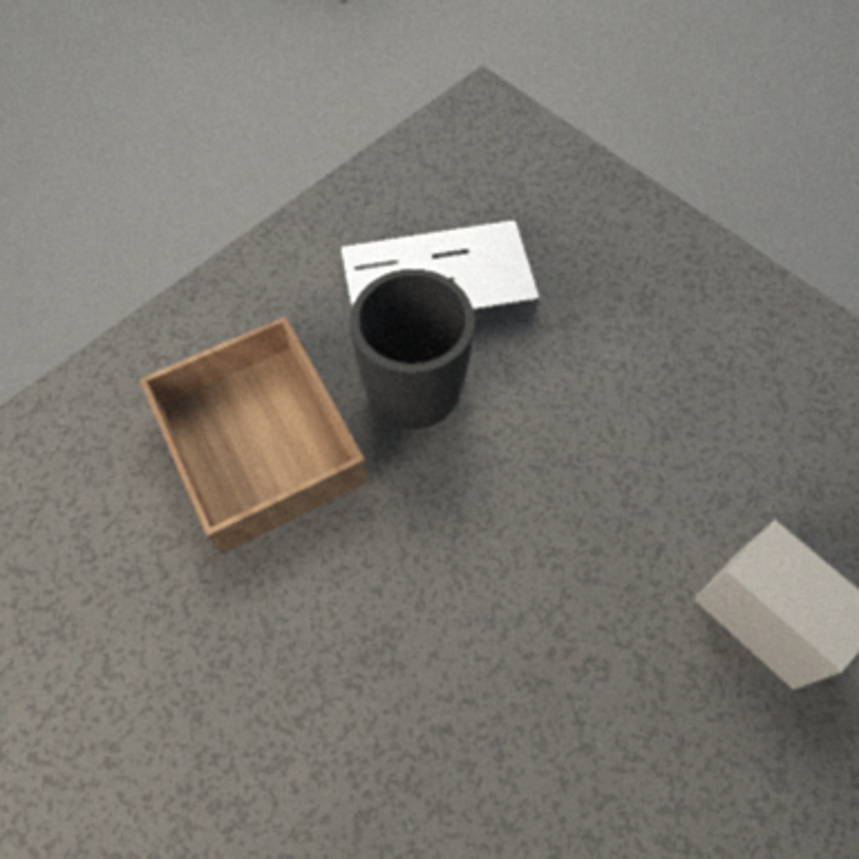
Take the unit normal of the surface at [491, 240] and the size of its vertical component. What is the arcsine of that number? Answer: Roughly 90°
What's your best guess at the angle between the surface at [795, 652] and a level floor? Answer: Roughly 90°
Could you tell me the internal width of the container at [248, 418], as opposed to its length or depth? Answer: Roughly 8.8 centimetres
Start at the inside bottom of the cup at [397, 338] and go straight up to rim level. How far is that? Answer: Roughly 7.4 centimetres
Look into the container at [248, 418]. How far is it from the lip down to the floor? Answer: Roughly 3.1 centimetres
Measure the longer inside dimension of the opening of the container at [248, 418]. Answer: Roughly 10.4 centimetres
